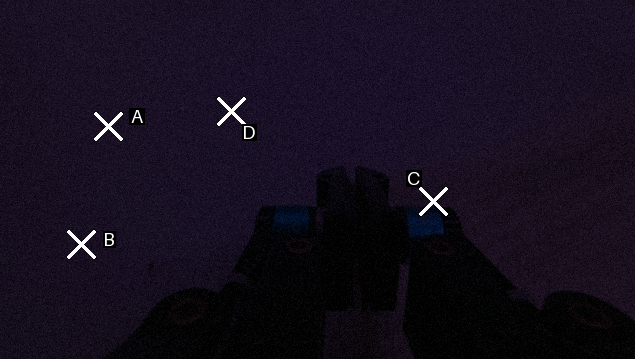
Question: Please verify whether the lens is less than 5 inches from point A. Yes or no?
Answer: no

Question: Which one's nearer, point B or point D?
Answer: point B

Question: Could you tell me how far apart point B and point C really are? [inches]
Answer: 6.1 inches

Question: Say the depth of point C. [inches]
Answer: 6.3 inches

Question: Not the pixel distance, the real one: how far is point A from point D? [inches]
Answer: 2.4 inches

